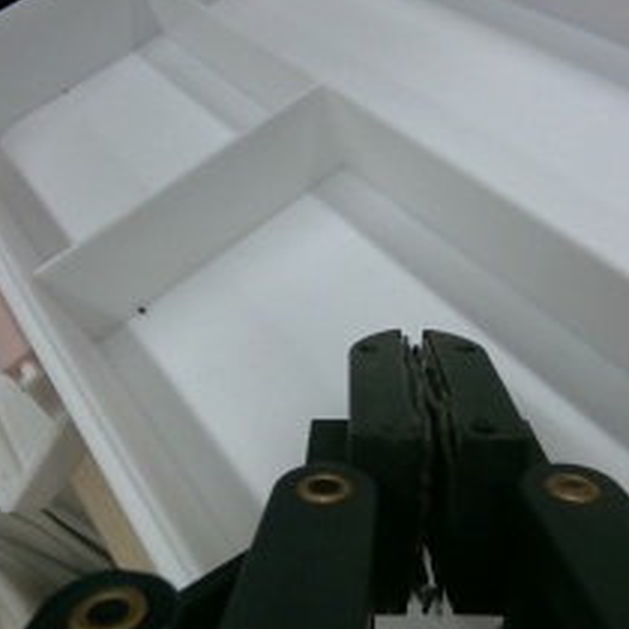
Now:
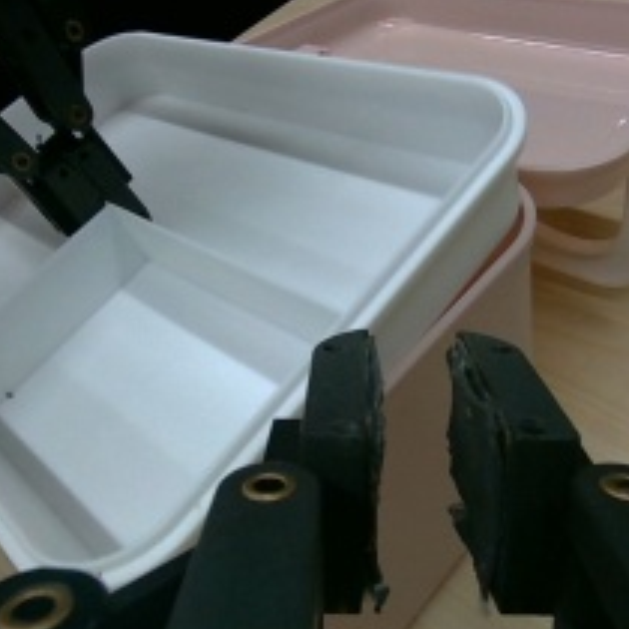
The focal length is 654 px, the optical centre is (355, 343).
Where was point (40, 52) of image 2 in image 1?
out of view
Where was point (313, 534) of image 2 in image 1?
on the gripper
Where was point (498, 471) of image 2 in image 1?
on the gripper
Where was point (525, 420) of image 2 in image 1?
on the gripper
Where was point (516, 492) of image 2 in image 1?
on the gripper
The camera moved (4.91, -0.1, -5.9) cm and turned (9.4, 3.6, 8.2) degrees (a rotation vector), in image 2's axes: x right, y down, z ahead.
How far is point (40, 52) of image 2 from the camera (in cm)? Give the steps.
Same point in image 1: out of view, so can't triangulate
Depth by eye ~ 18.1 cm
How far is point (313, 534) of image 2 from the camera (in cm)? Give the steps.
Same point in image 1: it moves with the camera, so can't triangulate
Depth by eye ~ 6.2 cm
